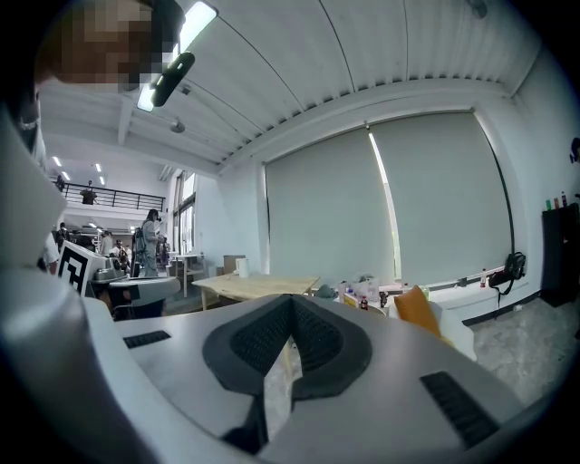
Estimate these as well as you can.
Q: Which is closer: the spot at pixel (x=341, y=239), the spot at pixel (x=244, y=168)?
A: The spot at pixel (x=341, y=239).
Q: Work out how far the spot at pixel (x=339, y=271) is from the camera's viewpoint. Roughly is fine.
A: Approximately 1.6 metres.
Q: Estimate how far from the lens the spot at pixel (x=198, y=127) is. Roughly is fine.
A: Approximately 1.5 metres.
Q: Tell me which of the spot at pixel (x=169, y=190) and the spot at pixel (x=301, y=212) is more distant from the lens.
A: The spot at pixel (x=169, y=190).
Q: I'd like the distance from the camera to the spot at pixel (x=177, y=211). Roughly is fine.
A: Approximately 5.2 metres.
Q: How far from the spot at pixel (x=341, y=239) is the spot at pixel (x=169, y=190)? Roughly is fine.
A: Approximately 8.2 metres.
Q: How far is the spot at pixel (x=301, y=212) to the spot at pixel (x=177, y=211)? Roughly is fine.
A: Approximately 6.5 metres.
